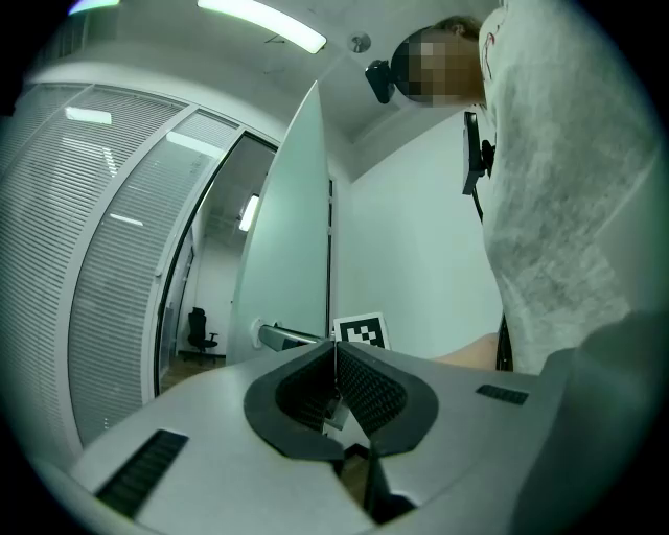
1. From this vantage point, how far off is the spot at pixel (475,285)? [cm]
62.0 cm
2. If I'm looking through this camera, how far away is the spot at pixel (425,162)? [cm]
96.2 cm
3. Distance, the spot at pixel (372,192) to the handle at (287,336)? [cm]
140.8 cm
